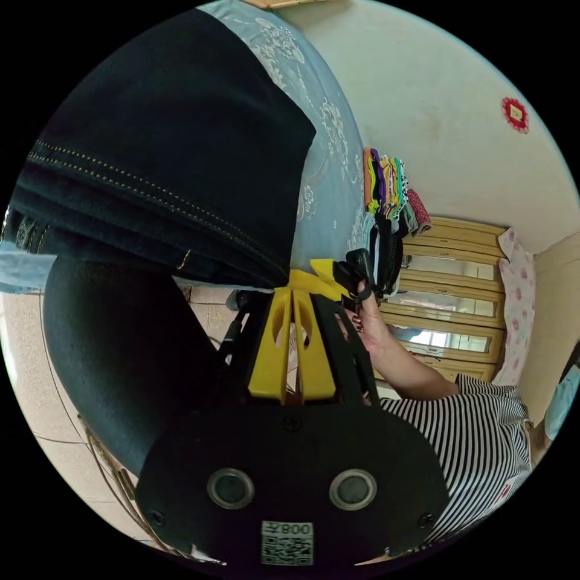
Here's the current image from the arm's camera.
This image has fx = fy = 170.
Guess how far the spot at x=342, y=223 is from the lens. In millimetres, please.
667

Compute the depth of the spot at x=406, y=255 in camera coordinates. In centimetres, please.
197.9

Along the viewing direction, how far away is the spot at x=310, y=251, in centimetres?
45.2

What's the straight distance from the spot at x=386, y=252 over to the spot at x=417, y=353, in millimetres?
1801

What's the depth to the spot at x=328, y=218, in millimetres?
532

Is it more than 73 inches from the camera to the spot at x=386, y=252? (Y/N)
N

